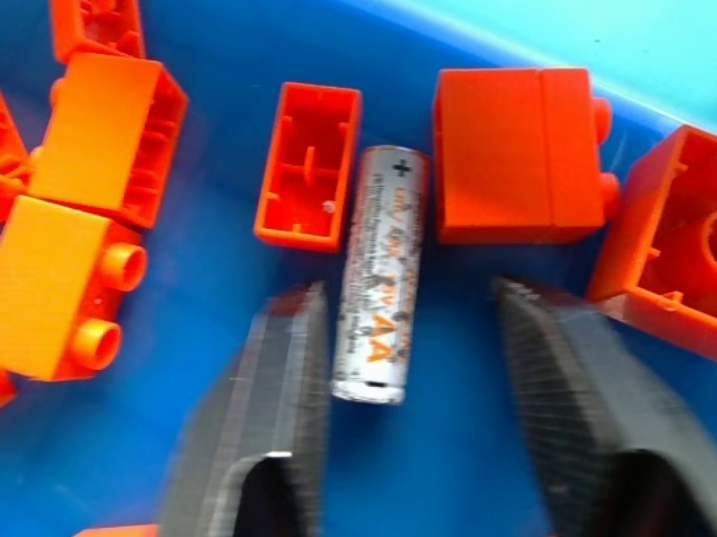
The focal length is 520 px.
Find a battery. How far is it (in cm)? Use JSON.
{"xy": [386, 230], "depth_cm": 10.0}
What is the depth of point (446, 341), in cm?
10.6
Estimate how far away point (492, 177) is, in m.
0.096
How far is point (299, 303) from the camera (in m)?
0.080
